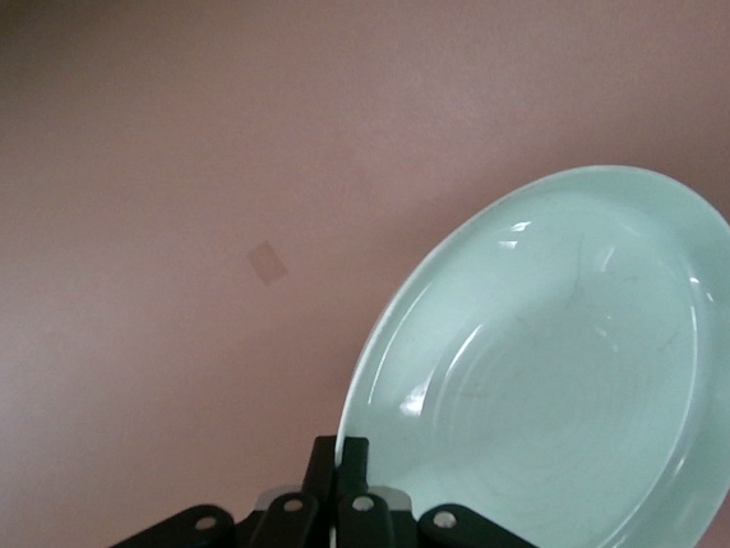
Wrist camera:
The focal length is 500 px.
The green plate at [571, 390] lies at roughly seventeen centimetres from the camera.
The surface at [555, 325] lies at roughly sixteen centimetres from the camera.
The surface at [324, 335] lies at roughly thirty-eight centimetres from the camera.
